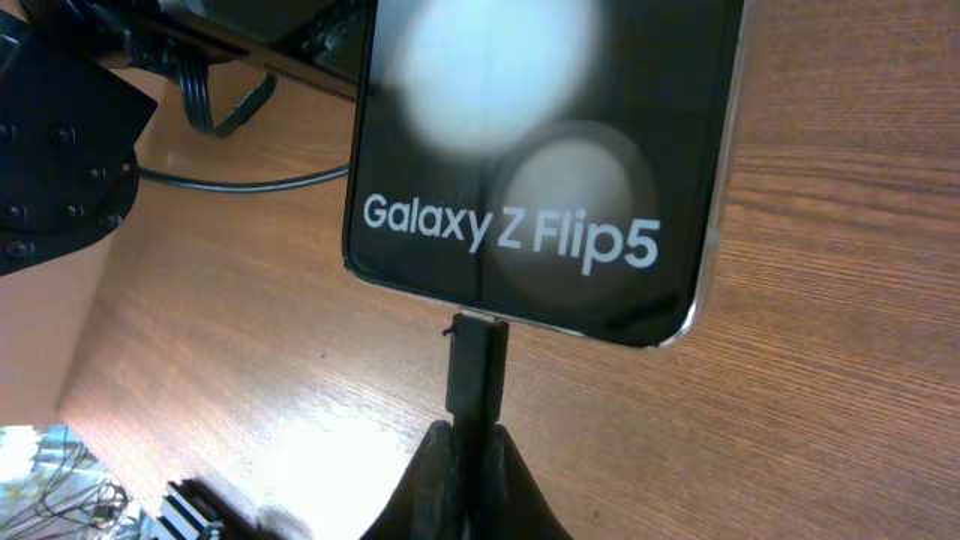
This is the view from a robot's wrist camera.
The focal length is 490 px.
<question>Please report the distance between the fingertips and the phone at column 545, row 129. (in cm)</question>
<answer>about 6.1 cm</answer>
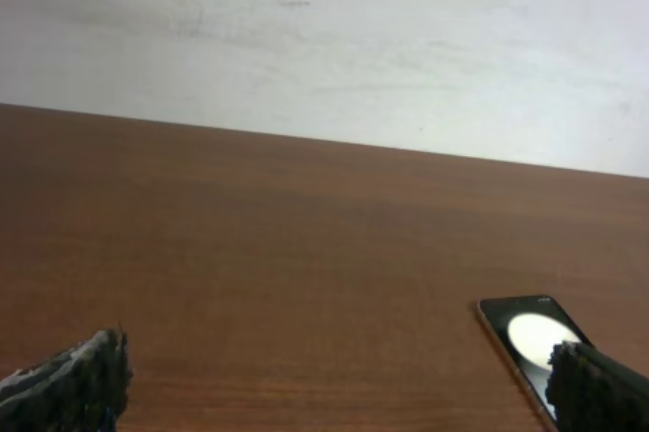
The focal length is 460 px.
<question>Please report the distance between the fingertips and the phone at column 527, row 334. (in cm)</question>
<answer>about 29.1 cm</answer>
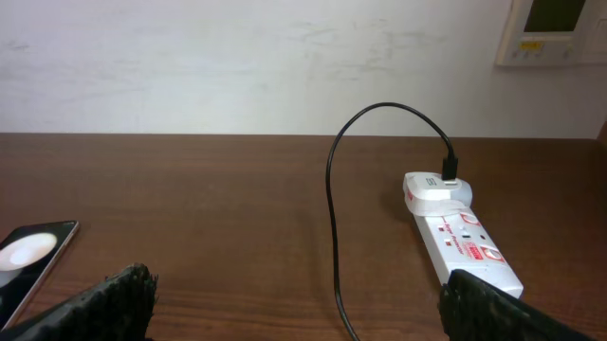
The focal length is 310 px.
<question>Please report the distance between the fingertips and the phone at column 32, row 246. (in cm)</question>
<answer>about 39.6 cm</answer>
